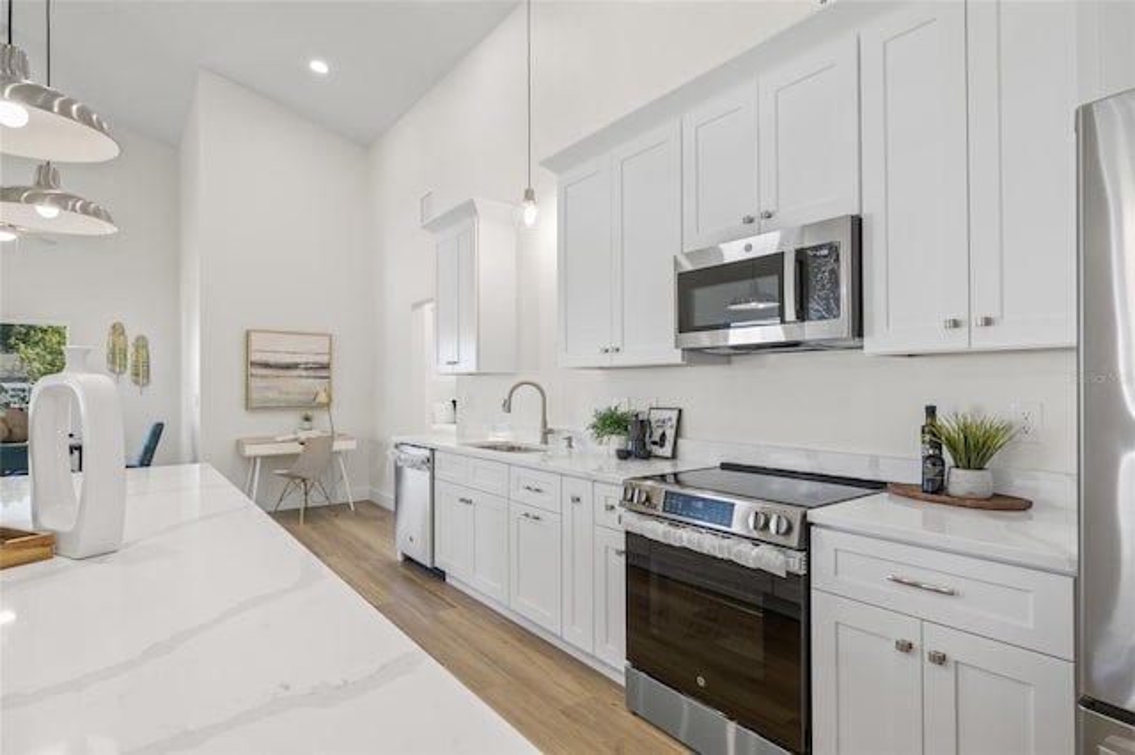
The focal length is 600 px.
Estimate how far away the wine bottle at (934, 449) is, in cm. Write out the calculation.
Edges: (933, 405), (933, 495)
Real size: about 29.7 cm
Size in pixels = 495 - 405 = 90 px
Depth = focal length * real size / size in pixels = 600 * 29.7 / 90 = 198.0 cm
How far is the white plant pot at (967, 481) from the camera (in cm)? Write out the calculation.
Edges: (946, 483), (994, 485)
Real size: about 15.1 cm
Size in pixels = sqrt((994 - 946)^2 + (485 - 483)^2) = 48 px
Depth = focal length * real size / size in pixels = 600 * 15.1 / 48 = 188.8 cm
